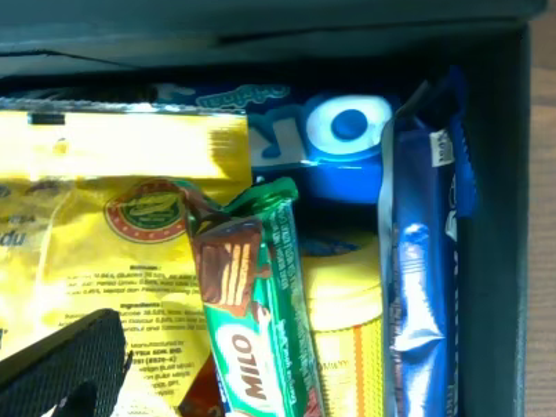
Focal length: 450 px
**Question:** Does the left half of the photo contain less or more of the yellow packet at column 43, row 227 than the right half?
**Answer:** more

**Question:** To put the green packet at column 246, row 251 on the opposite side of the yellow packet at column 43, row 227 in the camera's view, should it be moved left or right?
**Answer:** left

